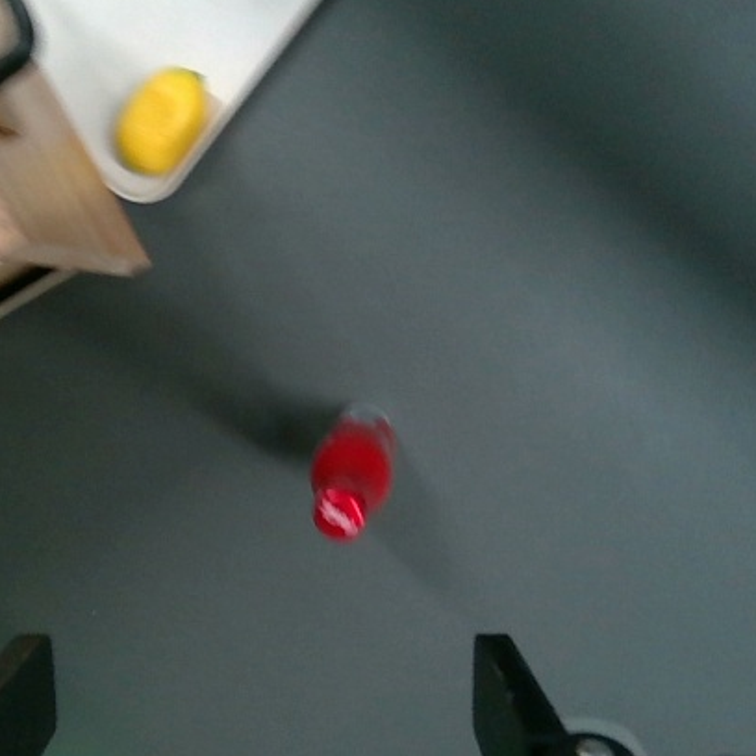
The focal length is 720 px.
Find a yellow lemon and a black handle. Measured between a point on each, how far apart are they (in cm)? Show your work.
Yellow lemon: pixel (163, 115), depth ≈ 50.0 cm
Black handle: pixel (2, 67), depth ≈ 31.4 cm
Offset across the image ≈ 6.4 cm
Depth offset = 50.0 - 31.4 = 18.6 cm
Distance = √(offset across the image² + depth offset²) = √(6.4² + 18.6²) = 19.7 cm
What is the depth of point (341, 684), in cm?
61.0
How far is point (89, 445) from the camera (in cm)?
60.2
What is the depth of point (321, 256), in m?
0.549
